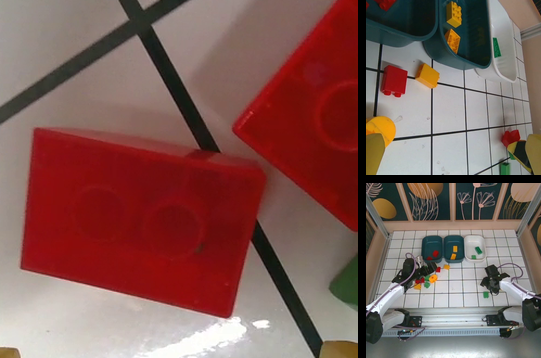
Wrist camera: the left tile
**In this picture, how far from the camera is point [285, 243]? Reply in plain English.**
Point [285, 243] sits about 10.8 cm away.

**In this picture, how far from the camera is point [97, 11]? Reply in plain English.**
Point [97, 11] sits about 10.4 cm away.

**In this picture, how far from the camera is point [1, 102]? Reply in plain English.**
Point [1, 102] sits about 11.1 cm away.

**In this picture, how far from the camera is point [282, 189]? Reply in plain English.**
Point [282, 189] sits about 10.6 cm away.

